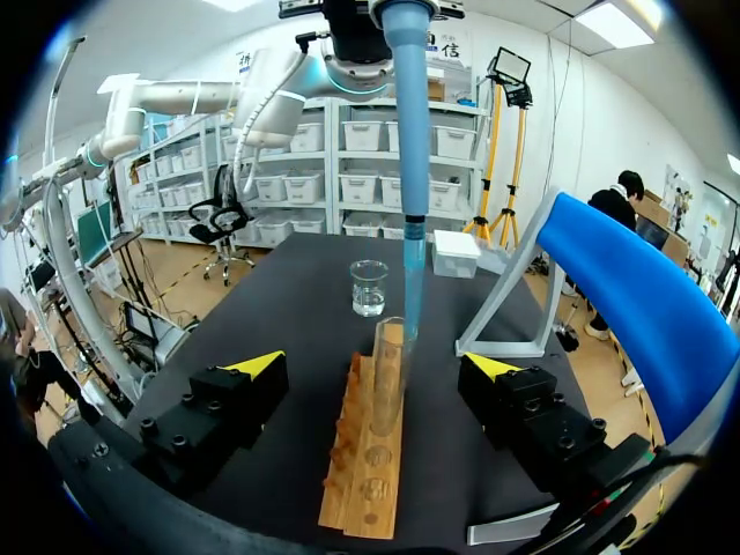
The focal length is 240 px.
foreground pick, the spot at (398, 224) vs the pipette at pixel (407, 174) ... the pipette at pixel (407, 174)
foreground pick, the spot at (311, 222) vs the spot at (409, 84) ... the spot at (409, 84)
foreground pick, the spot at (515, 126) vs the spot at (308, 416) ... the spot at (308, 416)
